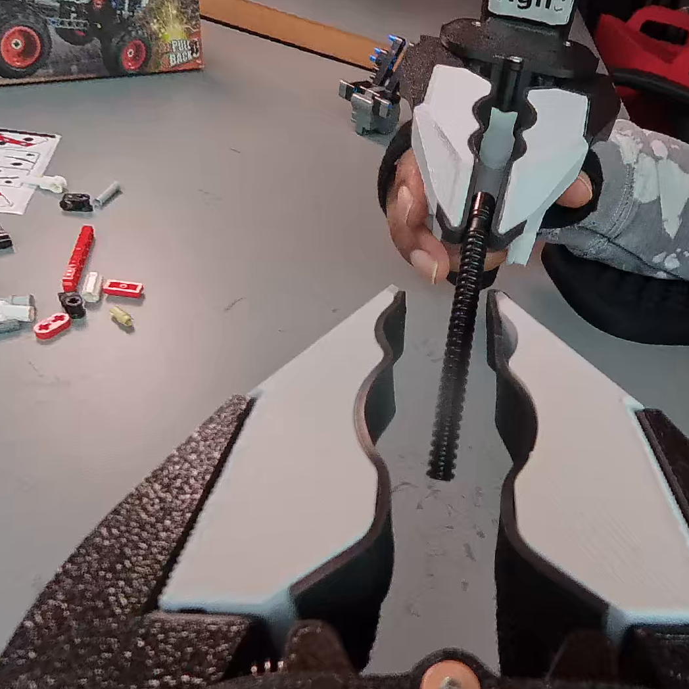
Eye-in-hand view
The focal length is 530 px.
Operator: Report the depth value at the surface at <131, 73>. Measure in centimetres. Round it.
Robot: 51 centimeters
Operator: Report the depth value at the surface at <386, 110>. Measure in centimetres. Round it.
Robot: 48 centimeters
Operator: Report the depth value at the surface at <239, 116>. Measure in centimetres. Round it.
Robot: 50 centimeters
